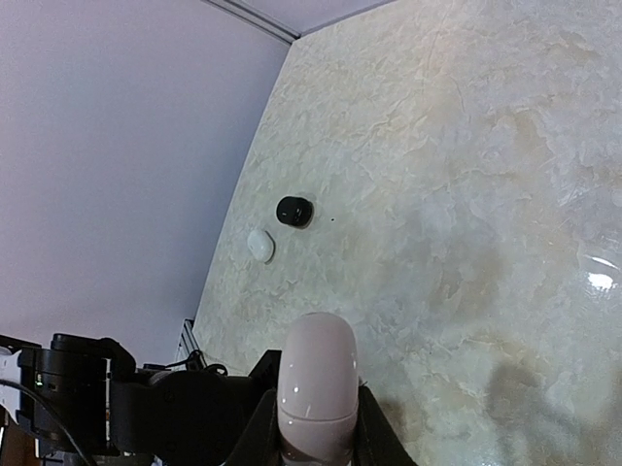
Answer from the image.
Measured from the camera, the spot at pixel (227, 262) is 62.6 centimetres away.
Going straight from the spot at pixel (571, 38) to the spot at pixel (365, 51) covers 29.3 centimetres.
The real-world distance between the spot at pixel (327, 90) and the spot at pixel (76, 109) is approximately 49.3 centimetres.
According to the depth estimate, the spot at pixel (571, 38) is 19.0 centimetres from the camera.
